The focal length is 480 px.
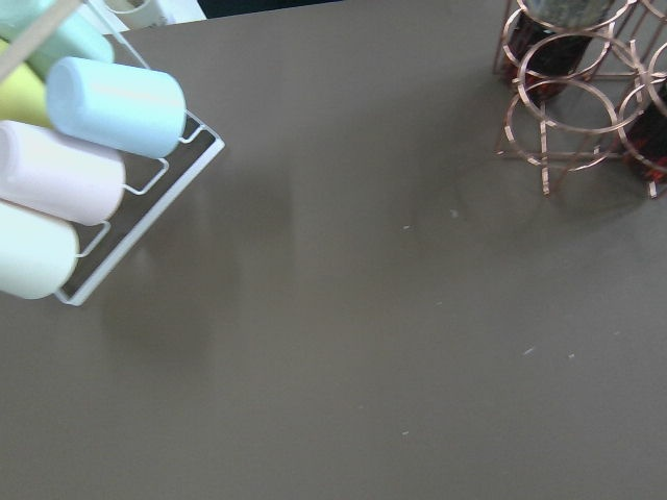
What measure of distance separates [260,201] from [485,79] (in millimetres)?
254

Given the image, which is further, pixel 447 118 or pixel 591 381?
pixel 447 118

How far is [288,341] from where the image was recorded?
43.3 cm

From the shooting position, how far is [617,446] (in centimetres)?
37.4

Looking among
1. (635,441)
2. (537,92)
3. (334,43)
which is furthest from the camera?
(334,43)

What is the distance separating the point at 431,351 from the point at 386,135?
21.2 centimetres

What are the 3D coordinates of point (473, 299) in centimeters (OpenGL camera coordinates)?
(12.1, -4.1, -42.1)

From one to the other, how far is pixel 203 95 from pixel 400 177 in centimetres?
23.4

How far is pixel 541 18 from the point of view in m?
0.377

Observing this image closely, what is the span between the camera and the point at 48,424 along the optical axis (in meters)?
0.441

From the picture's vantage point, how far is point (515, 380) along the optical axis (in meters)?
0.398

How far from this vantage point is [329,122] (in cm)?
49.2

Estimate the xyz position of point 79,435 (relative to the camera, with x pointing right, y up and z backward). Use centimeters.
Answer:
(-22.9, -16.5, -43.5)

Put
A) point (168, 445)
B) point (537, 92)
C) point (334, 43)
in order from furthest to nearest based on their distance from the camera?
1. point (334, 43)
2. point (537, 92)
3. point (168, 445)

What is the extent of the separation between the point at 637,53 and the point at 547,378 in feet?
1.072

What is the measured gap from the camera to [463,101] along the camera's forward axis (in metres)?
0.478

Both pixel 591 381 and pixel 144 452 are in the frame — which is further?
pixel 144 452

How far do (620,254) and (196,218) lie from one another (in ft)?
1.277

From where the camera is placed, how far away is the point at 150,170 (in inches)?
19.53

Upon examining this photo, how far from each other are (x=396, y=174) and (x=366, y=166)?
3.1 cm

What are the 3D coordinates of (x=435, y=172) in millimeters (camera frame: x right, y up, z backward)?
(96, 76, -461)

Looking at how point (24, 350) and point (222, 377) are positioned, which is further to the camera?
point (24, 350)

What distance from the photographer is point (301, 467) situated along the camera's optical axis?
15.80 inches
